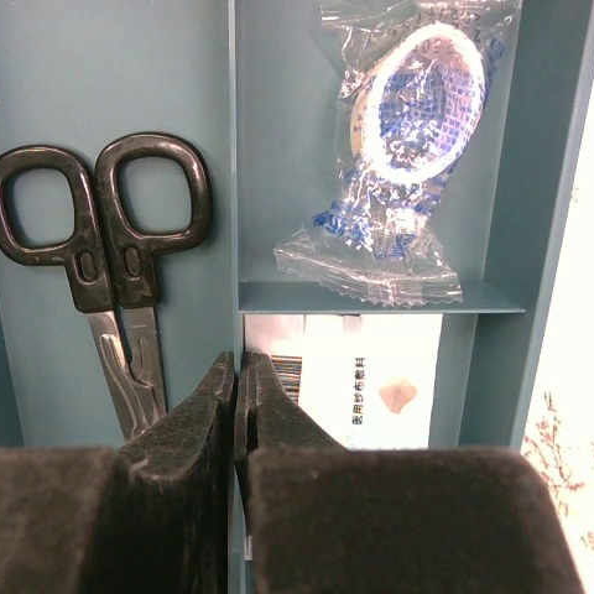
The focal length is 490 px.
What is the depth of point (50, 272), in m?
0.140
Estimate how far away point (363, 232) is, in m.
0.133
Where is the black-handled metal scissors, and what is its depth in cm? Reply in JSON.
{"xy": [107, 256], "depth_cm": 13.6}
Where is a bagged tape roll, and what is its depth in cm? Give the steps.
Location: (417, 110)
Edge pixels: (381, 177), (459, 31)
Size in the image = sqrt((459 - 381)^2 + (177 - 31)^2) = 166 px
Actual size: about 3.9 cm
Distance from the camera = focal length * actual size / size in the image = 490 * 3.9 / 166 = 11.5 cm
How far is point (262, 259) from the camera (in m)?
0.142
